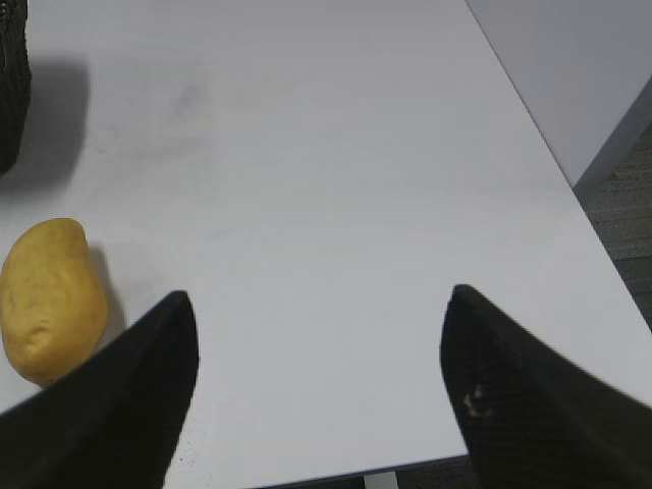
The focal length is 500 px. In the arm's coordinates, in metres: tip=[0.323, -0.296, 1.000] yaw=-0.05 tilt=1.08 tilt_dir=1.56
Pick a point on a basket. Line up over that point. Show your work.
Basket: at (14, 66)
Going straight down, the gripper lands: below the picture
Error right in the picture ≈ -0.247 m
Error up in the picture ≈ 0.294 m
Picture right, in the arm's axes = (cos(yaw), sin(yaw)) = (cos(-0.05), sin(-0.05)) = (0.999, -0.050)
Picture up, in the arm's axes = (-sin(yaw), cos(yaw)) = (0.050, 0.999)
Move = error right × picture right + error up × picture up = -0.247 × (0.999, -0.050) + 0.294 × (0.050, 0.999) = (-0.232, 0.306) m
New position = tip + move = (0.323, -0.296) + (-0.232, 0.306) = (0.091, 0.010) m
Length of the move = √((-0.232)² + 0.306²) = 0.384 m
Already lined up (within 0.02 m)? 0.384 ≥ 0.02, so no
